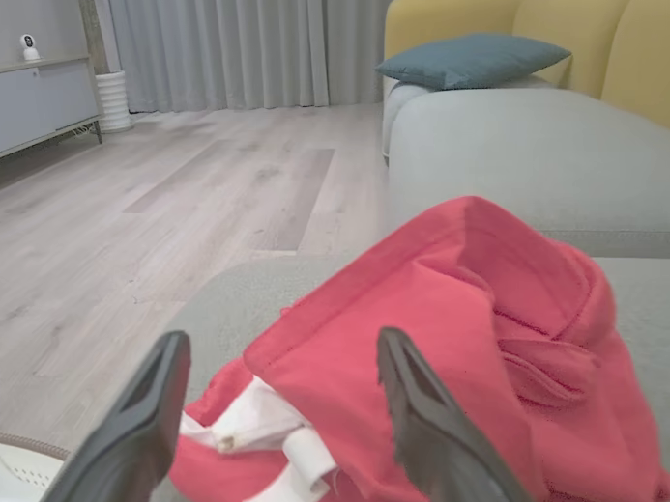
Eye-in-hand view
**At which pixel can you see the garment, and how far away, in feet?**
x=476, y=360, 0.6 feet

